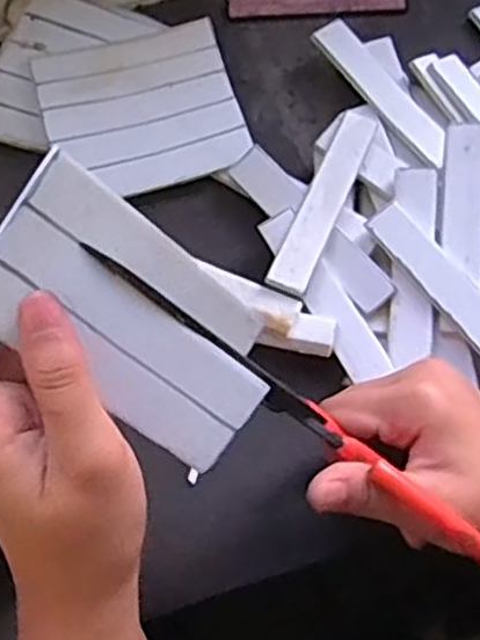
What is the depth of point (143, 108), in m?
0.424
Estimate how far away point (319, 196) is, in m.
0.388
